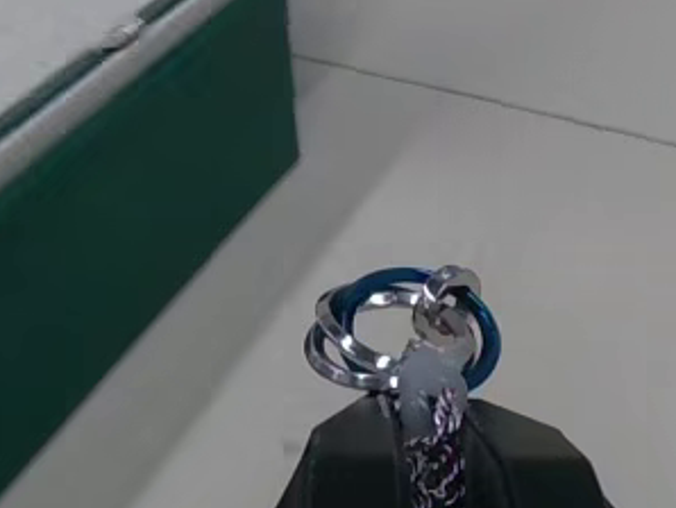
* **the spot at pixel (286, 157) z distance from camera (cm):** 25.6
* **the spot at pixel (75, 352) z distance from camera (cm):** 18.8
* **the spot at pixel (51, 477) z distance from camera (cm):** 18.2
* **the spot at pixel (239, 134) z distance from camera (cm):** 22.9
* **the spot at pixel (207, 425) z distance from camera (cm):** 19.2
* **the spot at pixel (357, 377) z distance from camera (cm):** 10.5
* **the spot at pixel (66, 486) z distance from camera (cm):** 18.0
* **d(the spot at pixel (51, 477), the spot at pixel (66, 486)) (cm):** 0.4
